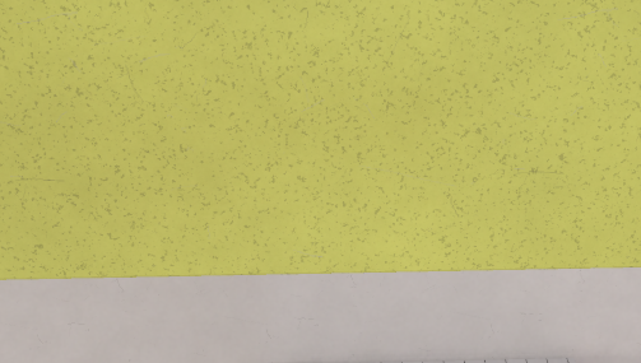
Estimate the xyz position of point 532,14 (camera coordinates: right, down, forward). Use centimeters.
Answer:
(7.8, -6.1, 34.7)

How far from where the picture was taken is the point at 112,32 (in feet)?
1.157

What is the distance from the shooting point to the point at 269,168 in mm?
376

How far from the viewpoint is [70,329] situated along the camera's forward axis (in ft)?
4.998

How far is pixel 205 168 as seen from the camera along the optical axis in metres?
0.377

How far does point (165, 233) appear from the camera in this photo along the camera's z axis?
0.390 metres

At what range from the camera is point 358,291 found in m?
1.487

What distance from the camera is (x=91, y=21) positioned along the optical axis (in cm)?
35.1

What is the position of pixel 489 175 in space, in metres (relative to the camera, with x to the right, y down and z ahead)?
(0.067, -0.003, 0.376)

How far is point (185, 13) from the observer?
349 mm

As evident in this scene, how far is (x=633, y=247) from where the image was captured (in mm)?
390
